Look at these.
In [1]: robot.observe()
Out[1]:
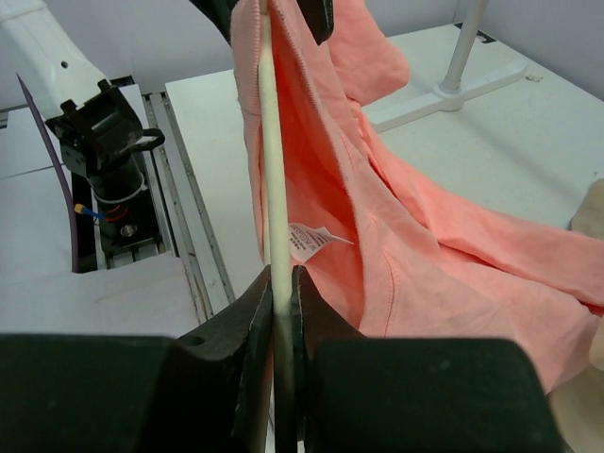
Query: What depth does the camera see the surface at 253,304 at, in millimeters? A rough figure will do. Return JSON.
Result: {"answer_mm": 101}
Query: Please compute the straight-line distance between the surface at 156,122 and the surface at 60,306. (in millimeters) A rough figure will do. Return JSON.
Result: {"answer_mm": 364}
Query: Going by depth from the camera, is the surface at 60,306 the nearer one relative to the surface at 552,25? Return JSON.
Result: {"answer": true}
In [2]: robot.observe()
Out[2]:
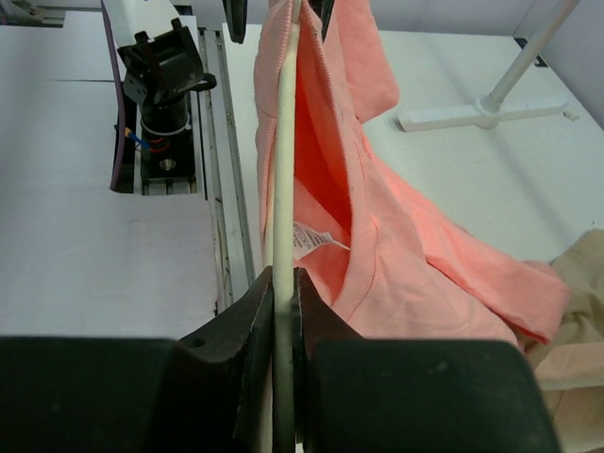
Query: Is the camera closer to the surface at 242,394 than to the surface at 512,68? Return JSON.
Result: {"answer": true}
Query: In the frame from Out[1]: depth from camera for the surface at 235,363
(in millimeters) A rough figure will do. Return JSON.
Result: {"answer_mm": 66}
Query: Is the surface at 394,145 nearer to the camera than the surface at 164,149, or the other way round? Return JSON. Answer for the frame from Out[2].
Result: {"answer": "surface at 164,149"}
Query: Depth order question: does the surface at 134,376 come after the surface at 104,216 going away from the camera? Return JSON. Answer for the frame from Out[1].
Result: {"answer": false}
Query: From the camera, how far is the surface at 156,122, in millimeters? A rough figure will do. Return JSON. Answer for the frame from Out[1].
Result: {"answer_mm": 641}
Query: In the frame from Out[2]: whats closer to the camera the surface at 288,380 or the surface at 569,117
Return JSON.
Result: {"answer": "surface at 288,380"}
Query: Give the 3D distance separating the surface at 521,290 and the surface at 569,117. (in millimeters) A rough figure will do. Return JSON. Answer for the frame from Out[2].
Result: {"answer_mm": 493}
